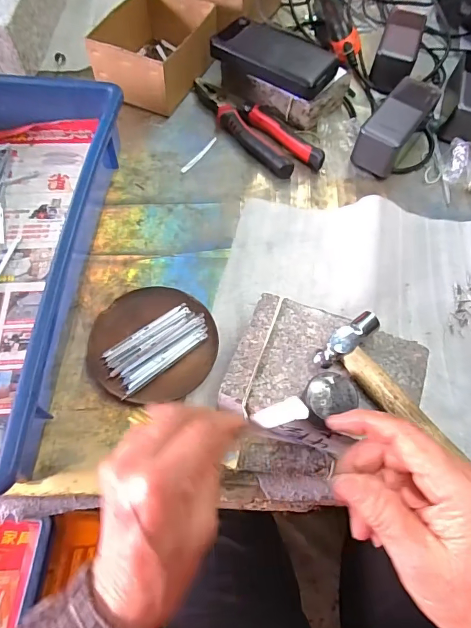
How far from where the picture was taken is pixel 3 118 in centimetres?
50.2

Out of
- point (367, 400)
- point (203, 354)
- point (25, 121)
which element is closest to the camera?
point (367, 400)

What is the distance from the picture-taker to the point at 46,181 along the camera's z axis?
0.49m

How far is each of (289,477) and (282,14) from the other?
70.7 centimetres

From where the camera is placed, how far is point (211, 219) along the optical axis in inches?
18.81

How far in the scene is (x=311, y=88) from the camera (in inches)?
19.67

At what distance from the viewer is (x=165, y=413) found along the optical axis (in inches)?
9.97

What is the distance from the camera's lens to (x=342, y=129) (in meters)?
0.55

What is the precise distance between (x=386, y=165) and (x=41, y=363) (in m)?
0.43

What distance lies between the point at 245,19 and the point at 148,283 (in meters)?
0.39

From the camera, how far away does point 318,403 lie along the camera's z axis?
298mm

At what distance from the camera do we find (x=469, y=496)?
197 millimetres

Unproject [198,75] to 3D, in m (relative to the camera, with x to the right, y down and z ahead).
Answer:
(-0.052, -0.329, 0.575)

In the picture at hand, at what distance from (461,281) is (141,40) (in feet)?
1.75

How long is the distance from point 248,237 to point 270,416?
0.25 m

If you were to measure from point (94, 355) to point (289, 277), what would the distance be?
210 millimetres

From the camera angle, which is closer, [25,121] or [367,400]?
[367,400]

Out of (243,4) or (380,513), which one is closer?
(380,513)

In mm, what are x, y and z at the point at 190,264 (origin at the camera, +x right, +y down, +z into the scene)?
(-48, -53, 447)

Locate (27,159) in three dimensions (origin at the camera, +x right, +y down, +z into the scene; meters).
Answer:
(-0.251, -0.186, 0.504)

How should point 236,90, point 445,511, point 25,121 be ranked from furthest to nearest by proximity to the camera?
point 236,90 > point 25,121 > point 445,511

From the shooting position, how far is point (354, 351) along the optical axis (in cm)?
32.7

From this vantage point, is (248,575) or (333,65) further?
(333,65)
